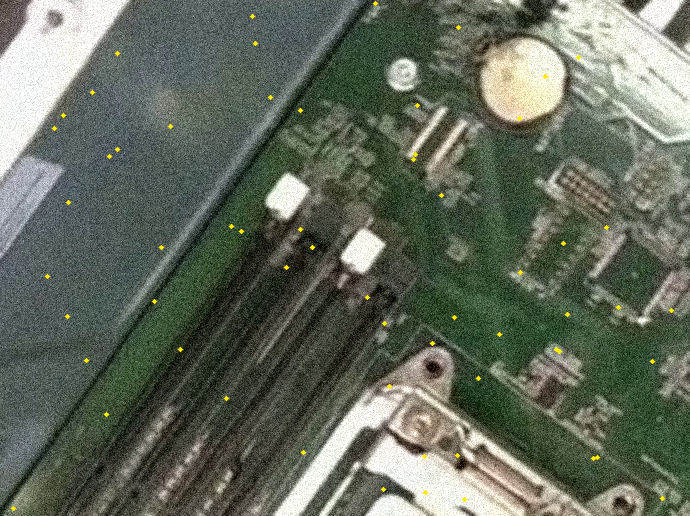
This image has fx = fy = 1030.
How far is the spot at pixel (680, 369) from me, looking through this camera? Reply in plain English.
It's about 241 millimetres away.

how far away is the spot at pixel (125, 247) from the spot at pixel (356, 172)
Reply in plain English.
My estimate is 65 millimetres.

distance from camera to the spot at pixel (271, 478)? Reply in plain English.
Looks like 242 millimetres.

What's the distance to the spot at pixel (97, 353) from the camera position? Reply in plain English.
Approximately 235 millimetres.

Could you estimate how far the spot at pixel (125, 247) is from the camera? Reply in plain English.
203 millimetres, roughly.

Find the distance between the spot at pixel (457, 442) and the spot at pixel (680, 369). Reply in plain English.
My estimate is 56 millimetres.

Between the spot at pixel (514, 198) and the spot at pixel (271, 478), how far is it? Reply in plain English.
About 88 millimetres apart.

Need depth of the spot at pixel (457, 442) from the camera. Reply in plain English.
238 millimetres, roughly.

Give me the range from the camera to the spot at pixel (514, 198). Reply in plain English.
244 millimetres.

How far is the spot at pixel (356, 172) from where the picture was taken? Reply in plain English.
The camera is 245 millimetres from the spot at pixel (356, 172).

